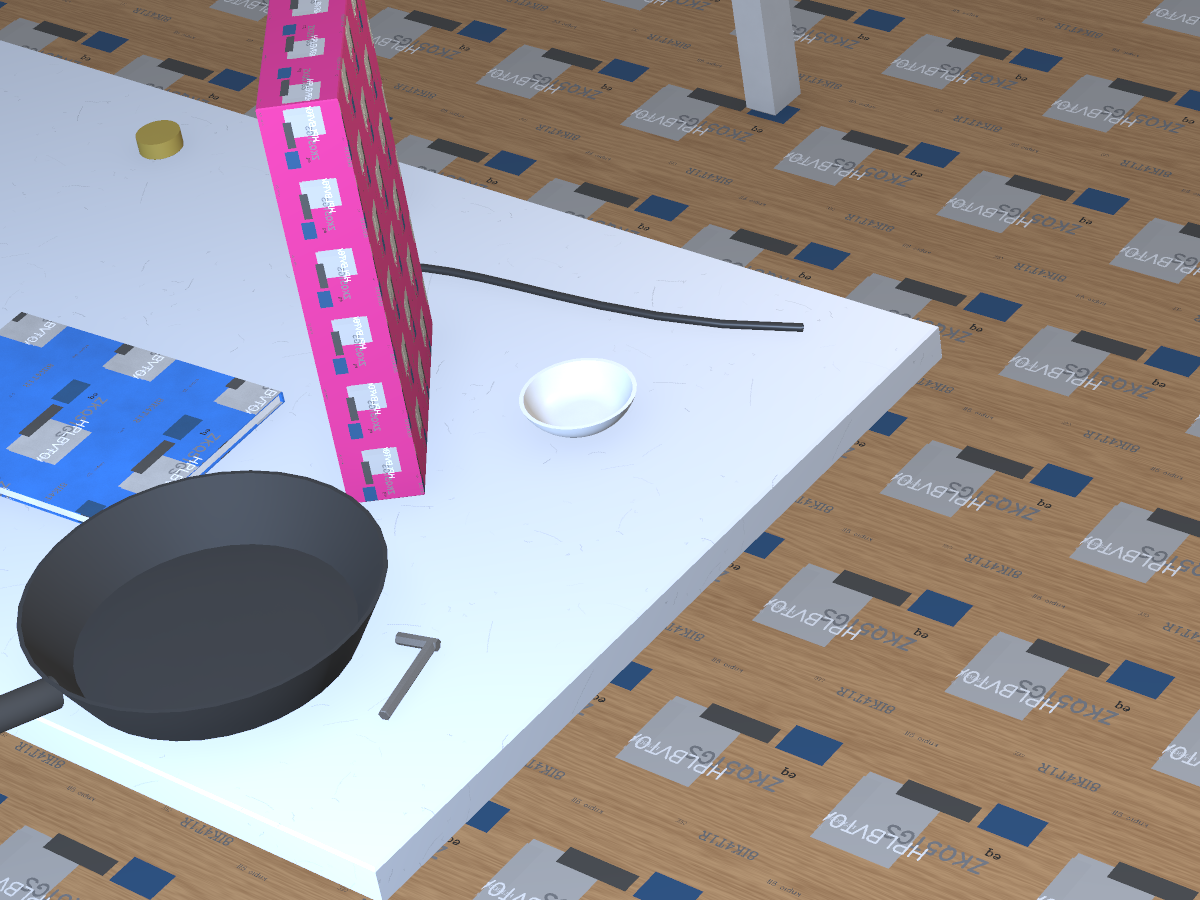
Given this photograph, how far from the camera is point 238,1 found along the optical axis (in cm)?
441.6

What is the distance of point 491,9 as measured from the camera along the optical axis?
14.146 feet

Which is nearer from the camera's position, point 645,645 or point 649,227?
point 645,645

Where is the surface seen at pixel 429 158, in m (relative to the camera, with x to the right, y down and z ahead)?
(-0.191, -0.327, 4.066)

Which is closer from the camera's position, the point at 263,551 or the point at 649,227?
the point at 263,551

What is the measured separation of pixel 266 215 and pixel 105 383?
231 millimetres

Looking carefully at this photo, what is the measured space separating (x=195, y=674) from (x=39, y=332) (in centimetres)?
42.6

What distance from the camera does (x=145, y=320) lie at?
263.9 centimetres

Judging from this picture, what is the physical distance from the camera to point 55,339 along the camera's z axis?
2619 millimetres

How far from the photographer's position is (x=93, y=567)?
93.51 inches

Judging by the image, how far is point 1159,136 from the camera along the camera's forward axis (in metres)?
3.888

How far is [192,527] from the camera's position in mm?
2402

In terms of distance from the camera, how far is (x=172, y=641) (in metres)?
2.331

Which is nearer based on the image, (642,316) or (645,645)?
(645,645)

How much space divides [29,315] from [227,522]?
334 millimetres

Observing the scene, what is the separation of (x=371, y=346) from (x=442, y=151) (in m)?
1.745

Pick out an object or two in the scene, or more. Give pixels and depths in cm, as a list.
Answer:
- bowl (578, 396): 248.0 cm
- book (109, 418): 253.0 cm

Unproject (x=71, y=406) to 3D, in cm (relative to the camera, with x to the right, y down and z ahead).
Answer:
(-37.1, -3.1, 254.9)
